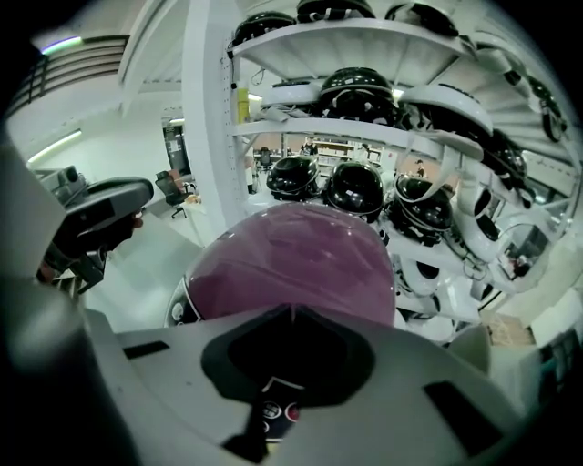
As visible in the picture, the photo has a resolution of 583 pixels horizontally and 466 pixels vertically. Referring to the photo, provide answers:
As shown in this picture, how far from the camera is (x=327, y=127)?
40.5 cm

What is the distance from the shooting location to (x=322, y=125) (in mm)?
406

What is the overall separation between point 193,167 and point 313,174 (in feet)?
2.474

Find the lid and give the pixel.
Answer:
[292,264]

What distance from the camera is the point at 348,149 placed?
4.231m

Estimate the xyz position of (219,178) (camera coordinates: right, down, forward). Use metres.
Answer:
(-0.402, -0.308, 0.669)

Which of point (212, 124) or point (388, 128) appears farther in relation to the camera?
point (212, 124)

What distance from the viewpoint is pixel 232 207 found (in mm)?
817

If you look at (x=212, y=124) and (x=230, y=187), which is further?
(x=230, y=187)

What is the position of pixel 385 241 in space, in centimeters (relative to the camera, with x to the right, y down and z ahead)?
(37.5, 2.6, 49.4)

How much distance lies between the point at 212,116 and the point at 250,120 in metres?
0.186

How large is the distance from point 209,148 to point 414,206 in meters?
1.018

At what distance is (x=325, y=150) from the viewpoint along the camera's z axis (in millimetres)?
4614

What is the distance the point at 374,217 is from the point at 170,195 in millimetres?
3694

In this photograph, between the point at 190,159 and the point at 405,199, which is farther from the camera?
the point at 190,159

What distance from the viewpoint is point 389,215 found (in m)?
0.686

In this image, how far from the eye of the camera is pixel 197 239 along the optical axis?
1805 mm

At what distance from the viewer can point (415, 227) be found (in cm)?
49.5
